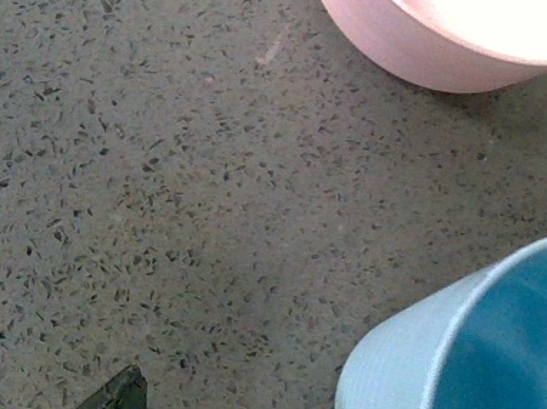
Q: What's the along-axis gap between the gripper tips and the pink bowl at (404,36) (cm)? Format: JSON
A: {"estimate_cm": 9.4}
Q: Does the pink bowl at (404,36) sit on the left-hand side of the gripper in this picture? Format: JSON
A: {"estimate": false}
